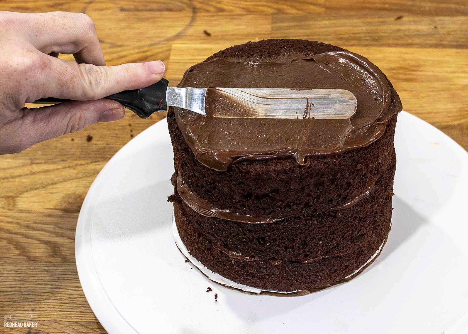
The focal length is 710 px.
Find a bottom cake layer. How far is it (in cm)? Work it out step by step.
Position in the image: (291, 262)
Edge pixels: (190, 253), (389, 230)
Size in the image = √((389 - 190)² + (253 - 230)²) = 200 px
Actual size ≈ 14.3 cm
Distance from the camera = focal length × actual size / size in the image = 710 × 14.3 / 200 = 50.8 cm
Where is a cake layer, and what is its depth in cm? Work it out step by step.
Position in the image: (278, 174)
Edge pixels: (173, 144), (386, 165)
Size in the image = √((386 - 173)² + (165 - 144)²) = 214 px
Actual size ≈ 14.1 cm
Distance from the camera = focal length × actual size / size in the image = 710 × 14.1 / 214 = 46.8 cm
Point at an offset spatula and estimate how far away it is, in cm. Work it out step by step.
Position in the image: (237, 102)
Edge pixels: (36, 102), (356, 104)
Size in the image = √((356 - 36)² + (104 - 102)²) = 320 px
Actual size ≈ 21.4 cm
Distance from the camera = focal length × actual size / size in the image = 710 × 21.4 / 320 = 47.5 cm
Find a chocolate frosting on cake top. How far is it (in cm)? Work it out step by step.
Position in the image: (287, 133)
Edge pixels: (178, 121), (397, 99)
Size in the image = √((397 - 178)² + (121 - 99)²) = 220 px
Actual size ≈ 14.5 cm
Distance from the camera = focal length × actual size / size in the image = 710 × 14.5 / 220 = 46.8 cm
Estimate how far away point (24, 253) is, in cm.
58.2
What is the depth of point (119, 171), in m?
0.604
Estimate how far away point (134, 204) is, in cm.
58.0
